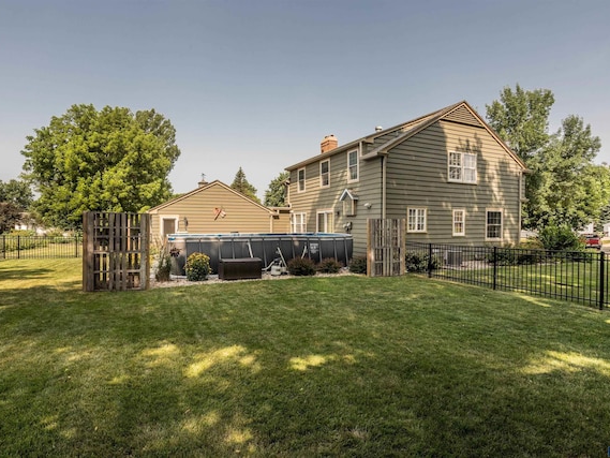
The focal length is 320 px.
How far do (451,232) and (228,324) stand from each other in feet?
42.4

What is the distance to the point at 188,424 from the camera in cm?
257

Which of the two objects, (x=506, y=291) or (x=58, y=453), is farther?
(x=506, y=291)

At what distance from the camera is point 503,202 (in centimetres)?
1659

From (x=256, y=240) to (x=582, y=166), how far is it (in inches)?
1190

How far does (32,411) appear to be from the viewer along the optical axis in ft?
8.91

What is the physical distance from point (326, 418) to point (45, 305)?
6.90 meters

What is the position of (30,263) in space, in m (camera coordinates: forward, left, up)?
(13.87, 12.32, -1.54)

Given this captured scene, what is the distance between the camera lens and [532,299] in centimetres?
730

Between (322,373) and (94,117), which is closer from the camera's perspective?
(322,373)

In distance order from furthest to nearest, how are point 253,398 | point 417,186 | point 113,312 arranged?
1. point 417,186
2. point 113,312
3. point 253,398

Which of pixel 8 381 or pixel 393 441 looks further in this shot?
pixel 8 381

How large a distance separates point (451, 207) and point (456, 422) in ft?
46.0

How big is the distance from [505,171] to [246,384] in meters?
17.9

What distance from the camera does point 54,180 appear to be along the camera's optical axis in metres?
26.9

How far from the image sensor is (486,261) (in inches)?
580

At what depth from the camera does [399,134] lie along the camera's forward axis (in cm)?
1493

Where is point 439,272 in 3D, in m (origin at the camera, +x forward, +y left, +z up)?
(11.74, -4.90, -1.61)

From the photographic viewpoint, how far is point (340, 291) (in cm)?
818

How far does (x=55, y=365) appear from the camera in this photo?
12.1 feet

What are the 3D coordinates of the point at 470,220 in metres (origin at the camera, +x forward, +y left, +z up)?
(15.66, -8.04, 0.42)

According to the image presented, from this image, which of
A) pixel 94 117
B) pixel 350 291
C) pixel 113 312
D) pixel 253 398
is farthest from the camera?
pixel 94 117

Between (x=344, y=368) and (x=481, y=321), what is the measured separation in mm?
3268
